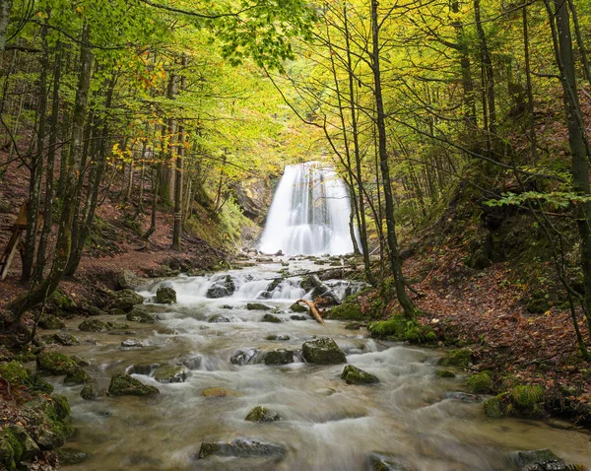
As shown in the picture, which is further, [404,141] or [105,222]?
[105,222]

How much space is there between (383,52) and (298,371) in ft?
27.4

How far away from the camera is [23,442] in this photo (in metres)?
2.87

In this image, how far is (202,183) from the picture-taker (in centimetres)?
2441

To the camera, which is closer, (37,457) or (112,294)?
(37,457)

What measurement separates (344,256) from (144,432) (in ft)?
61.2

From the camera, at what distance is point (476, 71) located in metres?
9.36

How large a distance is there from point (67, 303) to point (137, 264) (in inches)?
188

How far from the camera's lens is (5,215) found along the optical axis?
439 inches

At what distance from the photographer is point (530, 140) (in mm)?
6914

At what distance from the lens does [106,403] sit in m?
4.74

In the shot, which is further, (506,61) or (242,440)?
(506,61)

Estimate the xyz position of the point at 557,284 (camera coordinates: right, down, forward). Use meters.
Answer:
(4.29, 0.80, 6.22)

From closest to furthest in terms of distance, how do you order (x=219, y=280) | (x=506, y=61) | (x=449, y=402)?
(x=449, y=402) → (x=506, y=61) → (x=219, y=280)

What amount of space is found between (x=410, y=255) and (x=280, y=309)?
4.13m

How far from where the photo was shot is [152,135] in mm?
11070

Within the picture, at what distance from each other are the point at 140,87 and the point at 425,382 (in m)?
7.76

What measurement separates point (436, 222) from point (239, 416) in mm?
8183

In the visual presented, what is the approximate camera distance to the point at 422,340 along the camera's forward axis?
7.25m

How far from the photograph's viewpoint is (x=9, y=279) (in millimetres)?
8047

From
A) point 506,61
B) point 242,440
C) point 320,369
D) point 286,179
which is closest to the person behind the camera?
point 242,440

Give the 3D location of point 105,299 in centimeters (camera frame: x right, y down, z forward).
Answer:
(-508, 170, 1015)

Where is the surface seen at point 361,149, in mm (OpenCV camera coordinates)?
(2610, -3435, 15102)
